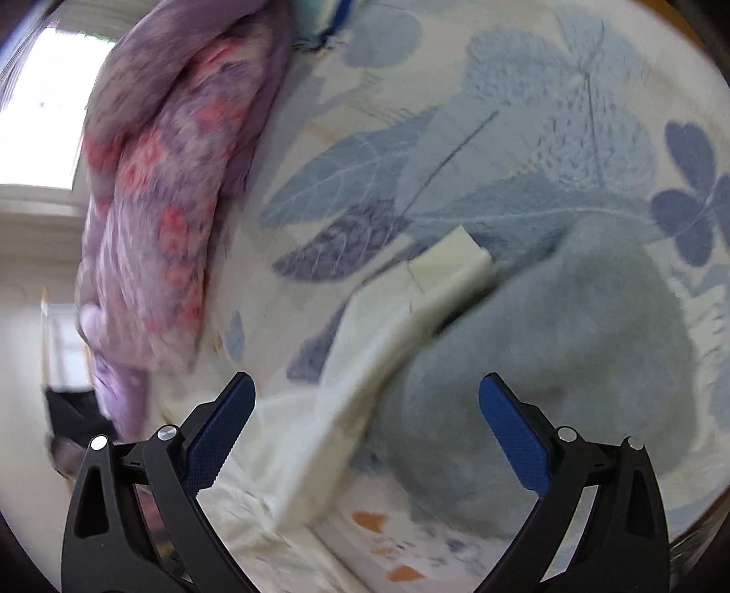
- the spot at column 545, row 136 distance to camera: 20.5 cm
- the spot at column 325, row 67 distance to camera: 33.9 cm
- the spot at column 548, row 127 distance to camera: 20.1 cm
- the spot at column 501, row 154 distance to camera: 23.2 cm
